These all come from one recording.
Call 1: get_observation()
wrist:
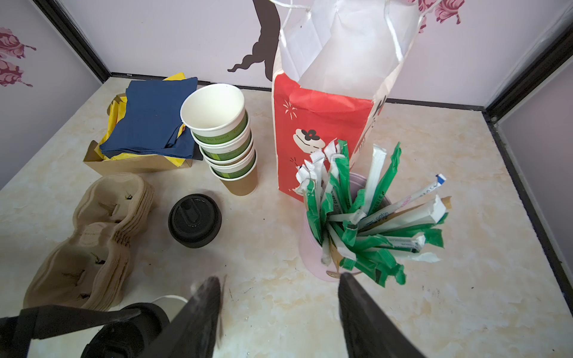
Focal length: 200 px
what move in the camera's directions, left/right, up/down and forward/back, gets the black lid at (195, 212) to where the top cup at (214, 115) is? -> Right: 0.048 meters, up: 0.153 meters and back: 0.049 meters
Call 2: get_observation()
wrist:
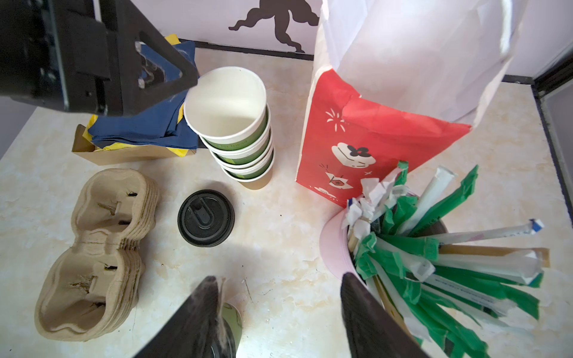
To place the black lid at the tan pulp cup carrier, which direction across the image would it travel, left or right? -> Left
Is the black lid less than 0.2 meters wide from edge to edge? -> Yes
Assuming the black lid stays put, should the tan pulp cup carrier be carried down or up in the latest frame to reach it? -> Up
